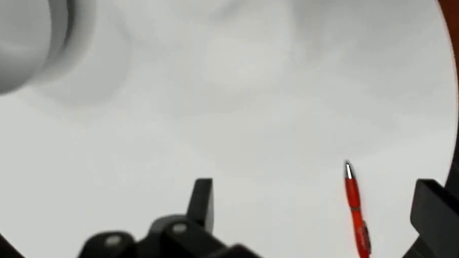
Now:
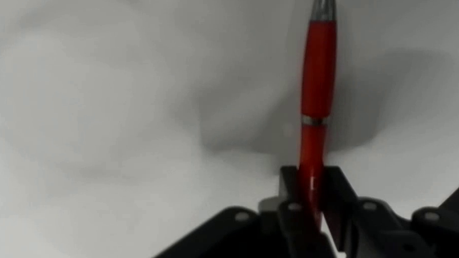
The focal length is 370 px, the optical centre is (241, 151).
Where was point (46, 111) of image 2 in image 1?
[231, 220]
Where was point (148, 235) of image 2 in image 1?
out of view
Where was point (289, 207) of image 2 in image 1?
on the gripper
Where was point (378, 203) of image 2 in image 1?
on the gripper
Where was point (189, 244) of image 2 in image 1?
on the gripper
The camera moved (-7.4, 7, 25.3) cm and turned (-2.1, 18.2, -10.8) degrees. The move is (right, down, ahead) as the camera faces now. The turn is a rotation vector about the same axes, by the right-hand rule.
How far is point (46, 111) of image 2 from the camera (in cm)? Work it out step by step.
Match in image 1: (231, 220)
Lens distortion: small
Corrected for the turn = (231, 220) rotated by (2.1, -18.2, 10.8) degrees = (97, 195)
Parallax in y = 195 - 111 = 84 px
Pixels from centre = 195 - 151 = 44 px
Depth = (focal length * move down - pixels from centre * move ahead) / parallax = (370 * 7 - 44 * 25.3) / 84 = (2590 - 1113.2) / 84 = 1476.8 / 84 = 17.6 cm
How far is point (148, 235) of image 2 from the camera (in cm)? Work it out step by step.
Match in image 1: out of view, so can't triangulate
Estimated depth ≈ 20.8 cm
